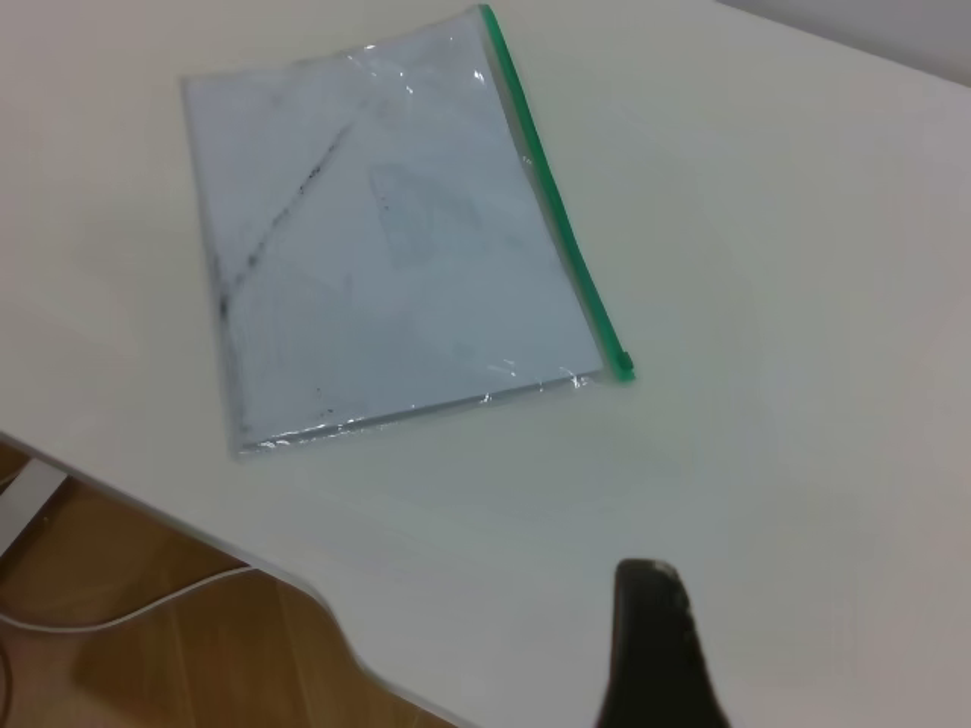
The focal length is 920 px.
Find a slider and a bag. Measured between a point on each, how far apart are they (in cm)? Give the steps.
Slider: pixel (621, 366), depth ≈ 56.0 cm
Bag: pixel (381, 244), depth ≈ 60.2 cm
Difference in the image plane ≈ 17.0 cm
Depth difference = 60.2 - 56.0 = 4.2 cm
Total distance = √(difference in the image plane² + depth difference²) = √(17.0² + 4.2²) = 17.5 cm
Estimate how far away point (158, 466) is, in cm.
51.4
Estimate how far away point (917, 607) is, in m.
0.488
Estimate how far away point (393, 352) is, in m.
0.559
